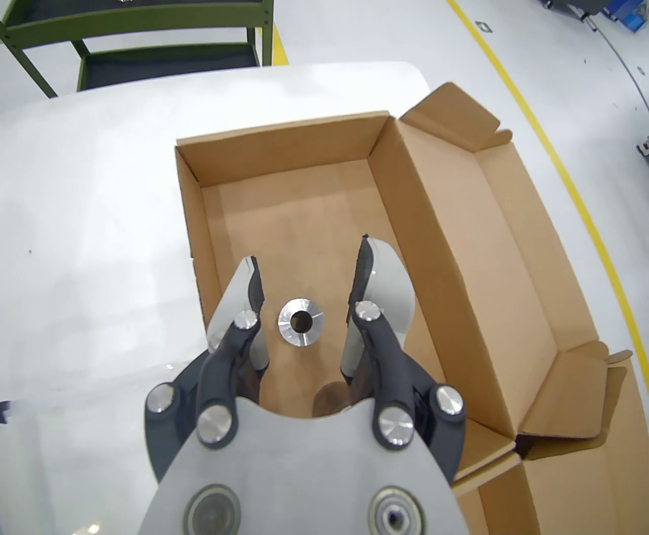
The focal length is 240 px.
In the real world, how wide is the silver metal cylinder seen at [300, 322]? about 43 millimetres
